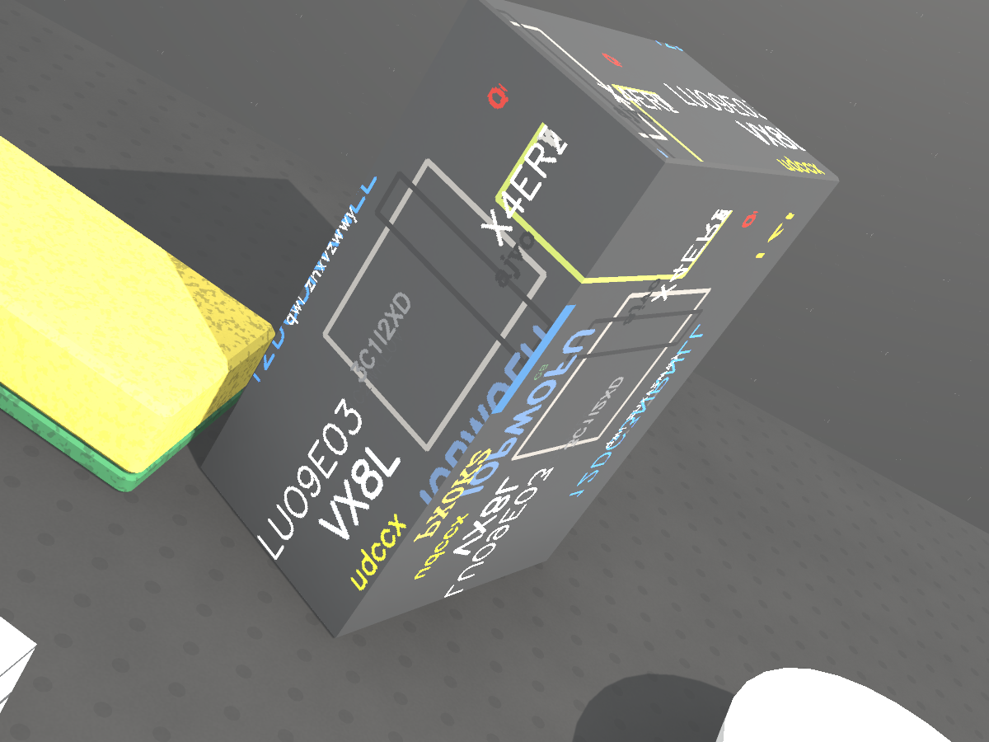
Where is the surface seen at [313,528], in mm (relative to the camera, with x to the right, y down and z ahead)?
(-47, 41, 331)

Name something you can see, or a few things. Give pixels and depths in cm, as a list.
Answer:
- box (504, 309): 29.0 cm

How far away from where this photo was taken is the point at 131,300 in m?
0.347

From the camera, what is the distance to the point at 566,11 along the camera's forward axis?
2.310 ft

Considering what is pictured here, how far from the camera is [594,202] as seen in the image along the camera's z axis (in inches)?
10.81

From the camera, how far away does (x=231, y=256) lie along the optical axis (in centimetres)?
45.6

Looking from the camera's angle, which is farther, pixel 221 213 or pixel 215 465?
pixel 221 213

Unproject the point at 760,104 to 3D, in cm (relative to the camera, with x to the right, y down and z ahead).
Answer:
(15.1, -15.1, 72.7)

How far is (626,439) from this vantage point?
1.240ft

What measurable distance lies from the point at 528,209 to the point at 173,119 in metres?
0.279

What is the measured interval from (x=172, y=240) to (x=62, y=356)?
13.1cm

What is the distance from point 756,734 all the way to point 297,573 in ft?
0.434

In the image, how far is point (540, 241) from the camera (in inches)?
11.16

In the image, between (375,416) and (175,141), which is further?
(175,141)

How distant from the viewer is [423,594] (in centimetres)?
35.2

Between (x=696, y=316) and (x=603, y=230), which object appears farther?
(x=696, y=316)

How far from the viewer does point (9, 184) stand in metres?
0.360

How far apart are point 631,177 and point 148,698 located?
0.510 ft
